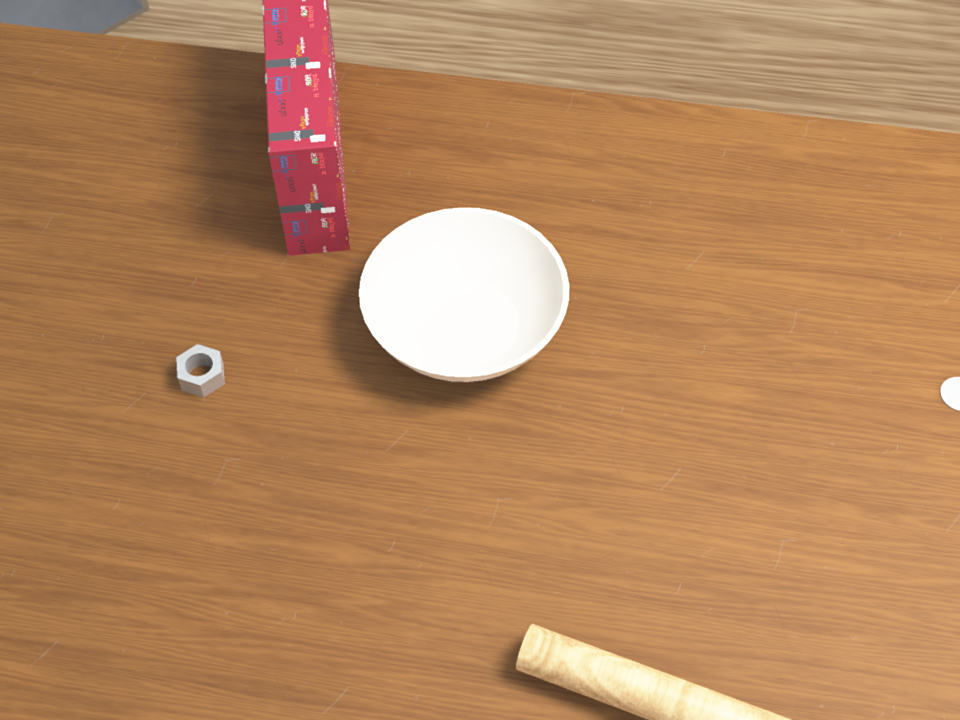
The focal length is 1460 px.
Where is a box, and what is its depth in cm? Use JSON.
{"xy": [305, 125], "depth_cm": 85.2}
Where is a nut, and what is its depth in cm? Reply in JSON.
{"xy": [197, 360], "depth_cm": 87.2}
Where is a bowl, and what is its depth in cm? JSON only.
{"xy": [464, 294], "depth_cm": 90.0}
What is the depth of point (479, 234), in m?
0.899
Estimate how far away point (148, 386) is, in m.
0.869
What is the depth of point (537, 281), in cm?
88.6
